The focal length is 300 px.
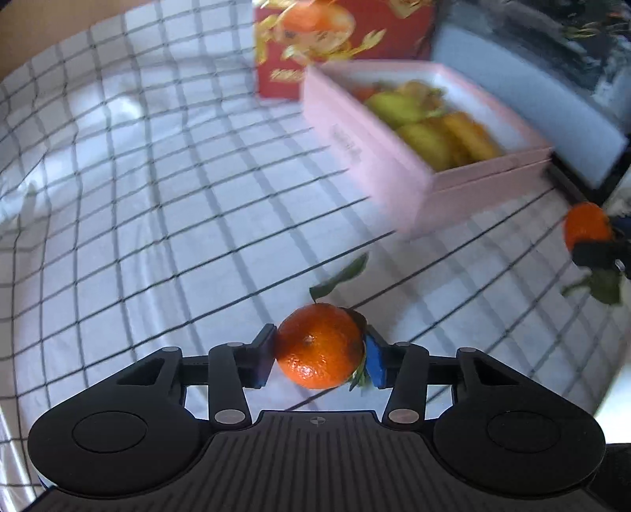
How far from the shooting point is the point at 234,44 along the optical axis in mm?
307

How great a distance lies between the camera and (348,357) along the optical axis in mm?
129

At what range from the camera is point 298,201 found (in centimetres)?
24.0

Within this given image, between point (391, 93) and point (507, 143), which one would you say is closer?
point (391, 93)

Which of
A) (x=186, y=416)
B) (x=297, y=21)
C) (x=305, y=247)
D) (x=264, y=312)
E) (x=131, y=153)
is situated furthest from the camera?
(x=131, y=153)

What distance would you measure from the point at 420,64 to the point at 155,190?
1.117ft

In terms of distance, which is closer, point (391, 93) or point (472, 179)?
point (472, 179)

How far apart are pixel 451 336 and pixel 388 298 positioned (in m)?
0.053

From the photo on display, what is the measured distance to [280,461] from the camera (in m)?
0.047

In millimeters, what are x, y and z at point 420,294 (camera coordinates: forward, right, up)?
(199, 74, -24)

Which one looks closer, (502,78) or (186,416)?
(186,416)

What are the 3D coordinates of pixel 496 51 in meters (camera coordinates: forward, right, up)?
(0.261, 0.239, 0.278)

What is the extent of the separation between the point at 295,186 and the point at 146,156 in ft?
0.585

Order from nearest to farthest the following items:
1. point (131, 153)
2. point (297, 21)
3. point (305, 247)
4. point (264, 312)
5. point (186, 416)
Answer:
point (186, 416) < point (264, 312) < point (305, 247) < point (297, 21) < point (131, 153)

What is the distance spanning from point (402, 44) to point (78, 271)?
437 mm

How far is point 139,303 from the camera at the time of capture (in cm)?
18.4

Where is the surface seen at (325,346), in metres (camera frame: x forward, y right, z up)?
(0.127, 0.004, -0.038)

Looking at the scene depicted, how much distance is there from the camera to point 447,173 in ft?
0.568

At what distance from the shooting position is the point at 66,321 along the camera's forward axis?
0.169m

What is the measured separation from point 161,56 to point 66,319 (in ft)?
1.057

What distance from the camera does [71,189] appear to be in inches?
9.44

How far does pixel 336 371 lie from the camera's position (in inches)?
4.99

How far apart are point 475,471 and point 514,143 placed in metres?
0.335
